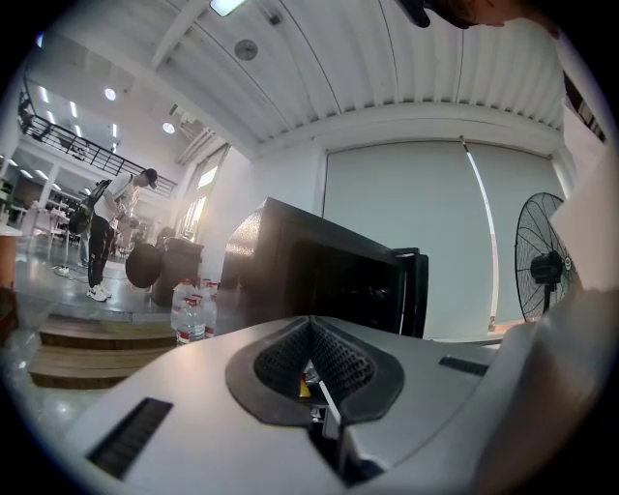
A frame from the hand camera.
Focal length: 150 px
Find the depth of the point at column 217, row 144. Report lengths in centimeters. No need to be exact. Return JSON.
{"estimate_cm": 425}
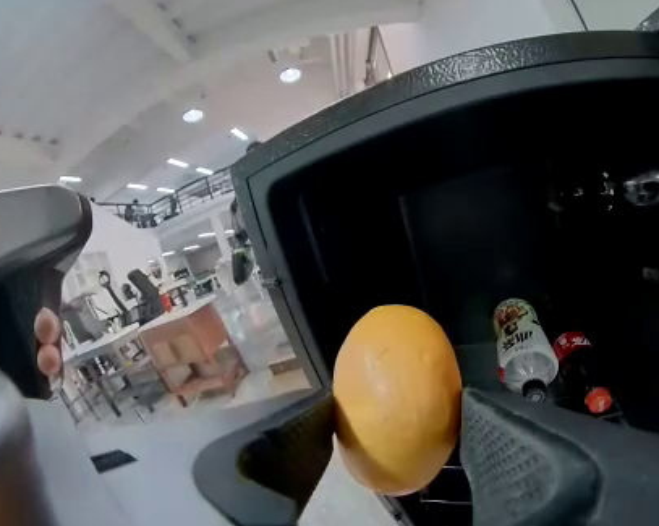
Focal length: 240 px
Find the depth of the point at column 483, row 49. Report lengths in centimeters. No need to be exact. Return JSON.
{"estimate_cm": 9}
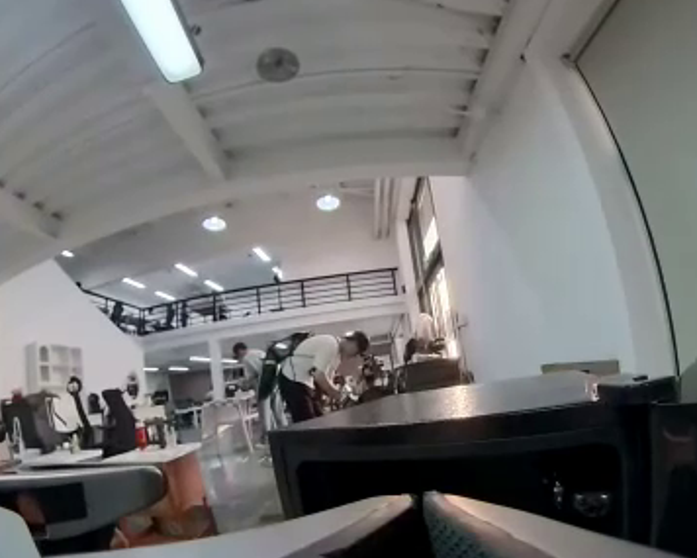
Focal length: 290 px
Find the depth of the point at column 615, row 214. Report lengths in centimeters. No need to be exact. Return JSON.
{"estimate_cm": 99}
